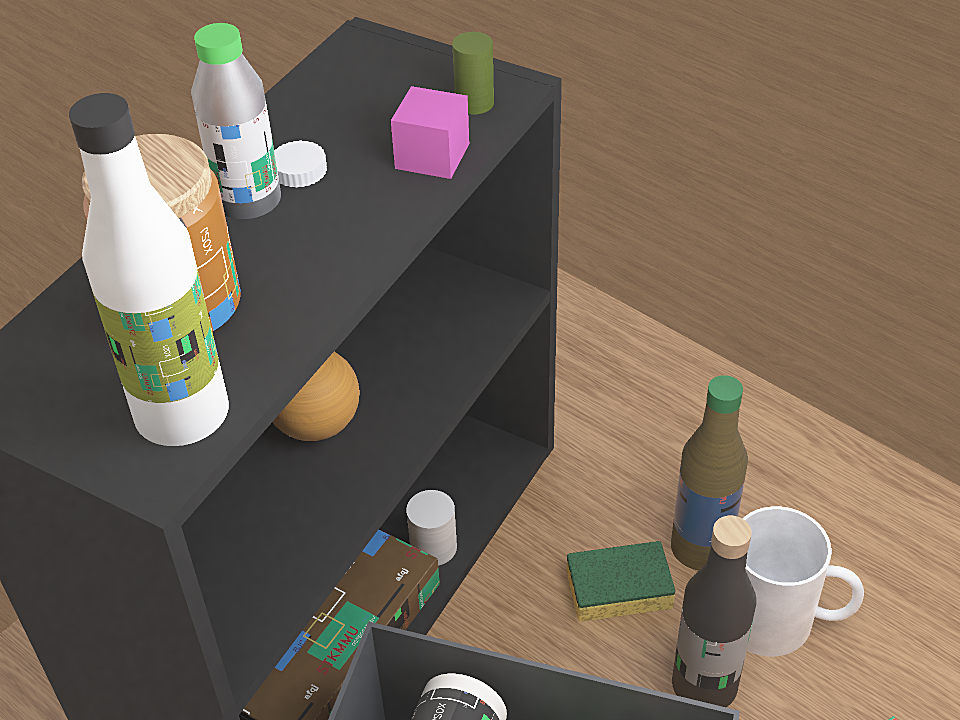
The real-world distance between the cube at 430,132 and the bottle at 234,124 is approximately 145 mm.
Looking through the camera, the cube at 430,132 is about 993 mm away.
Of the two, the bottle at 234,124 and point 942,584, the farther is point 942,584.
From the viewpoint of this photo, point 437,212 is 992 mm away.
The camera depth at point 485,672 is 1094 mm.
As far as I can tell, point 231,621 is 1020 mm from the camera.
Point 330,616 lies at roughly 1235 mm from the camera.
distance from point 836,516 to point 942,584 is roughly 120 mm
